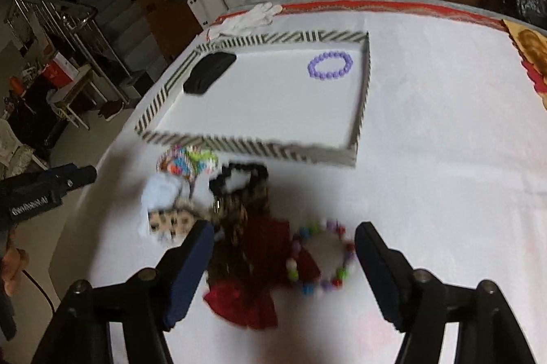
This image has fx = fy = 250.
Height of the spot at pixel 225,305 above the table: 1.0 inches
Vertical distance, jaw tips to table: 4.1 inches
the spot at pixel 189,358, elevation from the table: 0.0 inches
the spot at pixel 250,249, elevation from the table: 0.6 inches
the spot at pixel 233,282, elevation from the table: 0.9 inches
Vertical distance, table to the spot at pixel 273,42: 0.9 inches
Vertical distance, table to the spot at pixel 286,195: 0.0 inches
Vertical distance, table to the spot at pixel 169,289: 6.3 inches
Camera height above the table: 9.0 inches
